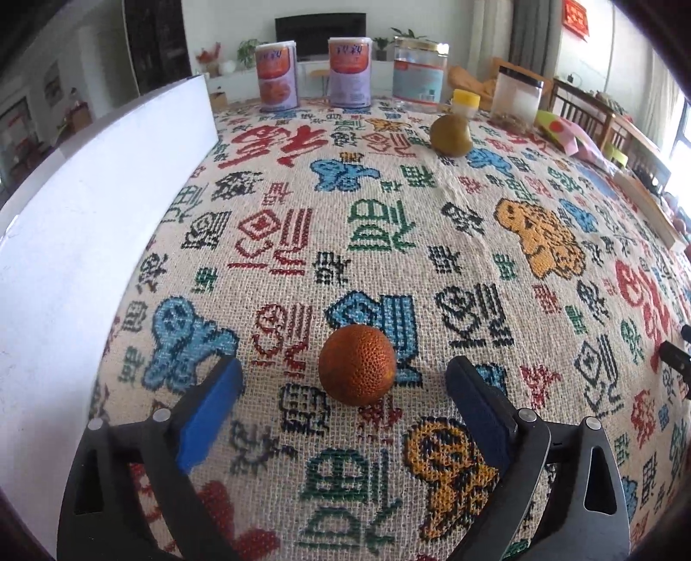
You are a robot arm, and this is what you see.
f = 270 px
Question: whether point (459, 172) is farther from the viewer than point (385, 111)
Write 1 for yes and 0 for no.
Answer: 0

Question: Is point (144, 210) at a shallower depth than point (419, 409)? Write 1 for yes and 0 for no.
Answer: 0

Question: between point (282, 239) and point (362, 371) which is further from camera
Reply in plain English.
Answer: Looking at point (282, 239) and point (362, 371), the one further back is point (282, 239).

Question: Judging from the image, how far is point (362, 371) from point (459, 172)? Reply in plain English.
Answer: The Euclidean distance from point (362, 371) to point (459, 172) measures 21.2 cm.

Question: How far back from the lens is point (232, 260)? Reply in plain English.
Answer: From the look of it, point (232, 260) is 15.2 cm from the camera.

